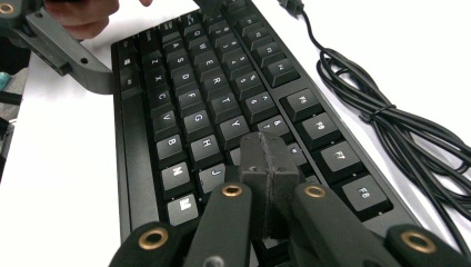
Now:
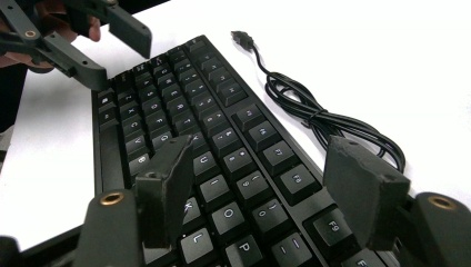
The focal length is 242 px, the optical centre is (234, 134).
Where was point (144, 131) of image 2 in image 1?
[174, 106]
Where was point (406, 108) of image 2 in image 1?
out of view
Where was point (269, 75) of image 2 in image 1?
[323, 51]
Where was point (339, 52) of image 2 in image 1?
[409, 31]
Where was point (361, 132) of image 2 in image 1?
[439, 140]
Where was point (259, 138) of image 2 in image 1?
[315, 134]
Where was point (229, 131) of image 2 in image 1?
[278, 120]
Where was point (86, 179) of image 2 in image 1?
[106, 152]
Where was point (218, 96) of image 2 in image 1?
[263, 72]
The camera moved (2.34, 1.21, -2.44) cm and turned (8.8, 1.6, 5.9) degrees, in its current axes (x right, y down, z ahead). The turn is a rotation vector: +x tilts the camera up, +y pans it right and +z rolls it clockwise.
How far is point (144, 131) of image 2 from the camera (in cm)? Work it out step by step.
In image 1: (174, 106)
Lens distortion: small
With the camera's turn undone = (174, 106) rotated by (-8.8, -1.6, -5.9) degrees = (166, 150)
Parallax in x = 166 - 144 = 22 px
Pixels from centre = 166 - 234 = -68 px
Depth = (focal length * move right - pixels from centre * move ahead) / parallax = (242 * 2.34 - (-68) * (-2.44)) / 22 = (566.28 - 165.92) / 22 = 400.36 / 22 = 18.2 cm
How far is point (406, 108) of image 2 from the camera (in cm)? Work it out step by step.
In image 1: out of view, so can't triangulate
Depth by eye ≈ 16.3 cm
